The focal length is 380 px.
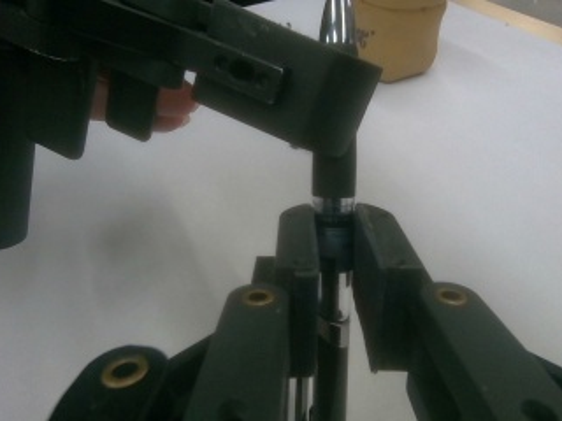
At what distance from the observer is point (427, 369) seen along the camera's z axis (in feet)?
0.208

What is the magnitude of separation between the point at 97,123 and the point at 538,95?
330 mm

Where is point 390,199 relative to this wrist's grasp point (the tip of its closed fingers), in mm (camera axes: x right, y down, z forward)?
(49, -13, 105)

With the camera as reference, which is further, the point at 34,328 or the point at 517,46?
the point at 517,46

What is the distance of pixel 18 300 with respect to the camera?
7.31 inches

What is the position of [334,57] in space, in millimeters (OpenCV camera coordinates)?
(11, -31, 75)

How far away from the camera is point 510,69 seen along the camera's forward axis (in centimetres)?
30.7

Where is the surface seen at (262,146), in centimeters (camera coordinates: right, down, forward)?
(-1.2, -4.3, 25.5)

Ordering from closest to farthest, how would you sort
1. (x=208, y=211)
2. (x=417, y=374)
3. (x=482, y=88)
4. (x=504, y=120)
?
1. (x=417, y=374)
2. (x=208, y=211)
3. (x=504, y=120)
4. (x=482, y=88)

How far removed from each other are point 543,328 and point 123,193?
0.748 feet

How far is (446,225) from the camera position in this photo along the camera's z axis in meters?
0.201

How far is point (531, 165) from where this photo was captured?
22.8 centimetres

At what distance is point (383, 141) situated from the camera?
0.253 meters

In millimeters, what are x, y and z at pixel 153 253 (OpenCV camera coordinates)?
(-65, 22, 200)

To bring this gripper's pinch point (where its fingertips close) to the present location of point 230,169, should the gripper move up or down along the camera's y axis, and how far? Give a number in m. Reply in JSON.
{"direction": "up", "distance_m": 0.032}

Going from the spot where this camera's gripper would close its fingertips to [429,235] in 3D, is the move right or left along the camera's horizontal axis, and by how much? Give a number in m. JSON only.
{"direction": "right", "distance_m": 0.064}

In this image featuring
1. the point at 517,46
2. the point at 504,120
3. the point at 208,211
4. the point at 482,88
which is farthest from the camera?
the point at 517,46

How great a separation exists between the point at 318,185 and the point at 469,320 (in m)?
0.042

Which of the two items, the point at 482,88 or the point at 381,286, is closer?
the point at 381,286

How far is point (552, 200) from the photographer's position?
208mm

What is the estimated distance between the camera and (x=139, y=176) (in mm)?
241

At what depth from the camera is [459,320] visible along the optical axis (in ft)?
0.195

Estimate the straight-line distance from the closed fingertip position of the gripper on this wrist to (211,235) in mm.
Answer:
107

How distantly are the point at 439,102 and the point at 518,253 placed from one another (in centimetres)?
13.9

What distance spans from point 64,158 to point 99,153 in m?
0.022

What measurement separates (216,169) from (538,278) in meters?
0.185

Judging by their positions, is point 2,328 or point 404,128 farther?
point 404,128
